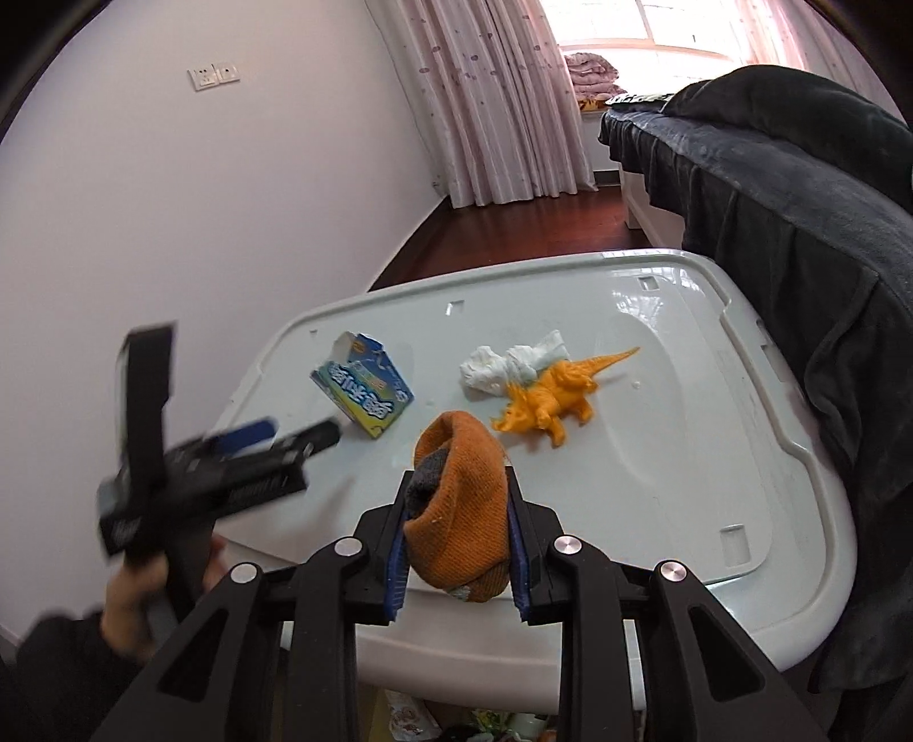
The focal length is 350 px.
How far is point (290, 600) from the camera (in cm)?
6.1
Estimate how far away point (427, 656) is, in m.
0.162
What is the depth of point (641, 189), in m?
0.851
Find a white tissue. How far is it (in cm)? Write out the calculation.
Pixel: (486, 372)
Edges: (462, 377), (567, 354)
Size in pixels = sqrt((567 - 462)**2 + (377 - 354)**2) = 107 px
Real size ~ 9.0 cm
Distance = focal length * real size / size in pixels = 350 * 9.0 / 107 = 29.4 cm
